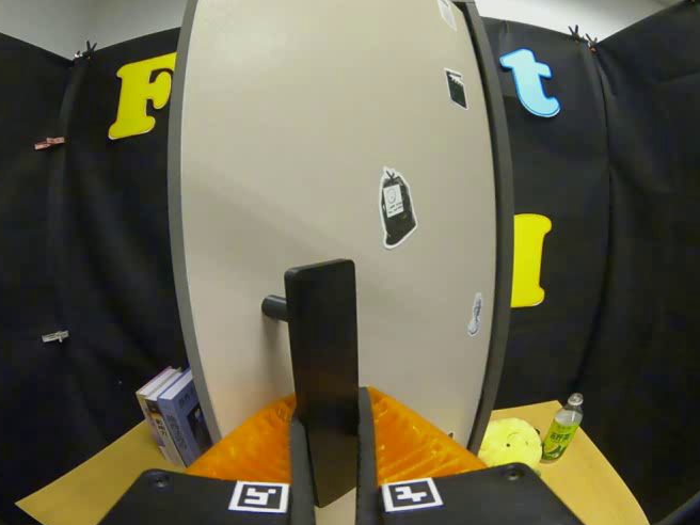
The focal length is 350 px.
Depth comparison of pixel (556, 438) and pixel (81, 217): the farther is pixel (81, 217).
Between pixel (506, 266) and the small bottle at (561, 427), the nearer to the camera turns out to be pixel (506, 266).
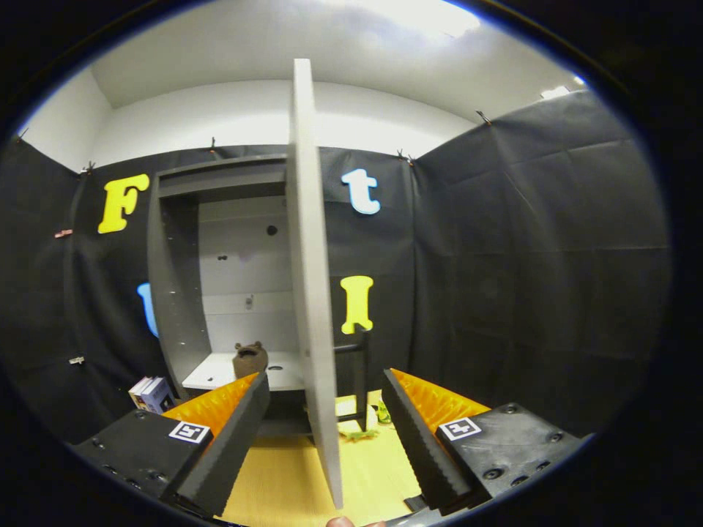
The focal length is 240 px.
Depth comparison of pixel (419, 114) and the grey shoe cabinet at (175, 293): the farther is pixel (419, 114).
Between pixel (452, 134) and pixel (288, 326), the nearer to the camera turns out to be pixel (288, 326).
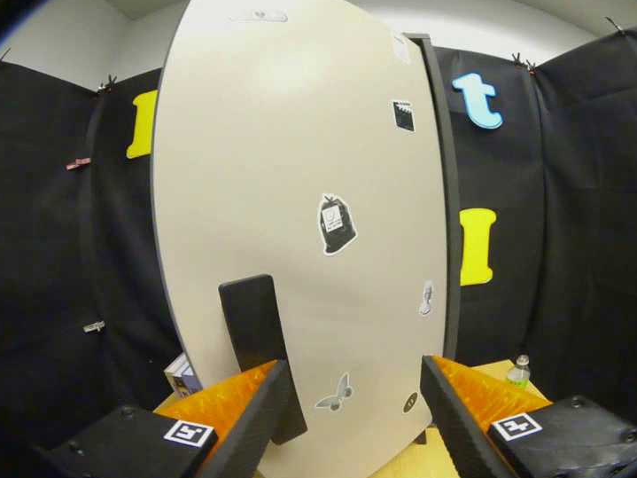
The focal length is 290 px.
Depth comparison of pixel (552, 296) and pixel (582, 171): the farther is pixel (552, 296).
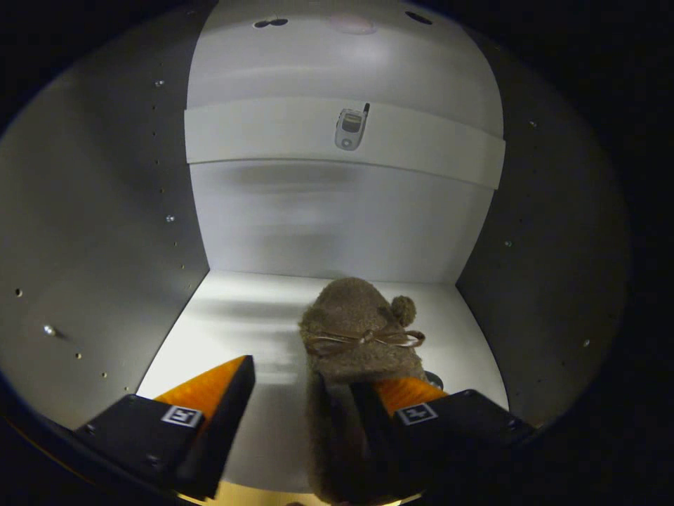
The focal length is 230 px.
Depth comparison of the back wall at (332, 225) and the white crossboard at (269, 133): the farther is the back wall.
